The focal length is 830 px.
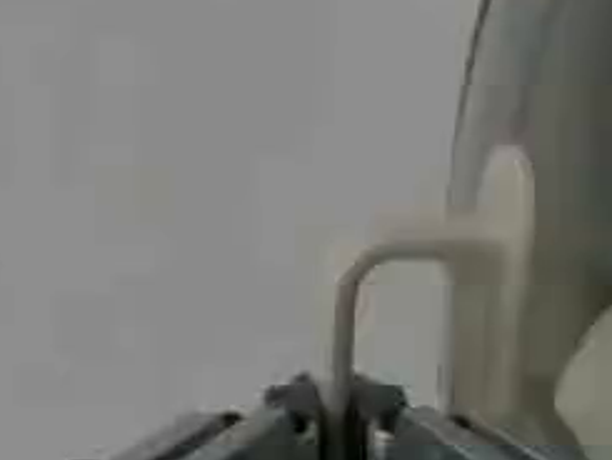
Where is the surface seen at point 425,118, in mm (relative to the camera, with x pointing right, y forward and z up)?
(76, 524, 71)

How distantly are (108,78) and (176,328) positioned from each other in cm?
16.6

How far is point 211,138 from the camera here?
1.703 feet

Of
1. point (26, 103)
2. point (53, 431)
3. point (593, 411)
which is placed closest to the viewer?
point (593, 411)

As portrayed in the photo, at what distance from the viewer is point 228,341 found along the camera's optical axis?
542 millimetres

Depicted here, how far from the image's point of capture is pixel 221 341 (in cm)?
54.2

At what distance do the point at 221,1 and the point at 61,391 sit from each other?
0.271 m

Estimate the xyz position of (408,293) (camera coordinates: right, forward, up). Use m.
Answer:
(0.067, 0.546, -0.041)

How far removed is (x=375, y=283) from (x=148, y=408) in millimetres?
170

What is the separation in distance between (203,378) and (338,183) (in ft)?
0.509

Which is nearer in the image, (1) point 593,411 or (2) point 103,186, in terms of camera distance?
(1) point 593,411

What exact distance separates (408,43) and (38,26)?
229 millimetres

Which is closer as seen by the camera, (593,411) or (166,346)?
(593,411)

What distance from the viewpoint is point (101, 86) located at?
50.5 centimetres

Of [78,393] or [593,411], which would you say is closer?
[593,411]

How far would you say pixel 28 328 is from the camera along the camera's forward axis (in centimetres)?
53.0

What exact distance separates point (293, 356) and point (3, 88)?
0.820 feet

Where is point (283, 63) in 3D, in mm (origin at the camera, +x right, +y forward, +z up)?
(-15, 514, 105)

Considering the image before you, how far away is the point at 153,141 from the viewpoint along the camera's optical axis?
0.515 m

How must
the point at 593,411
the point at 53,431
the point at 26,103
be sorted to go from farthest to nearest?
the point at 53,431 > the point at 26,103 > the point at 593,411

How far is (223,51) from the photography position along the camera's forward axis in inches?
20.04

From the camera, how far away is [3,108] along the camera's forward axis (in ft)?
1.642

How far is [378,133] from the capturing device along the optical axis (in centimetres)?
52.5
